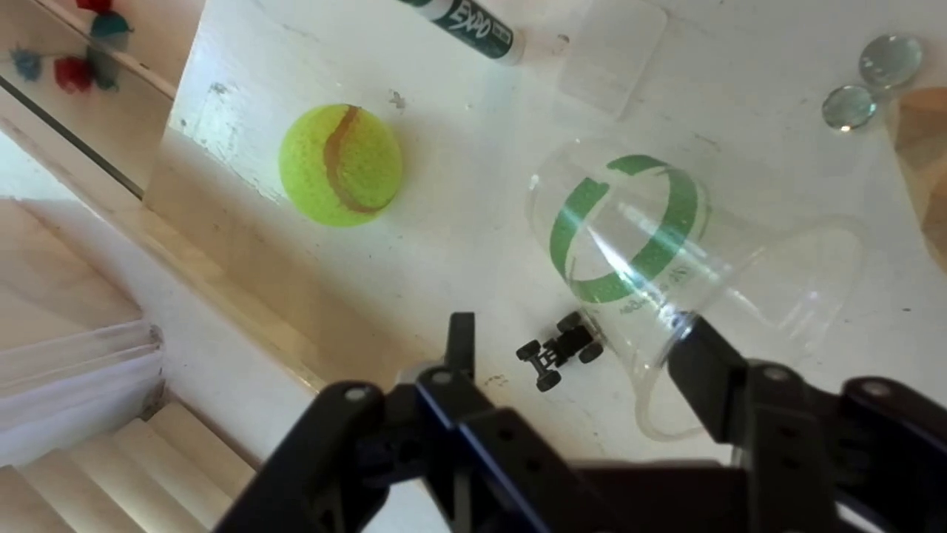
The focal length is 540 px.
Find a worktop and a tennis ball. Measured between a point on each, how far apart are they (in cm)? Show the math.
Worktop: at (459, 244), depth ≈ 30.3 cm
Tennis ball: at (339, 165), depth ≈ 25.8 cm
Gap in the image plane ≈ 6.6 cm
Depth gap = 30.3 - 25.8 = 4.5 cm
Distance = √(gap in the image plane² + depth gap²) = √(6.6² + 4.5²) = 8.0 cm
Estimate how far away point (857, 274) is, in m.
0.231
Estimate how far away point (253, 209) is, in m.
0.356
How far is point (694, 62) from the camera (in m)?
0.243
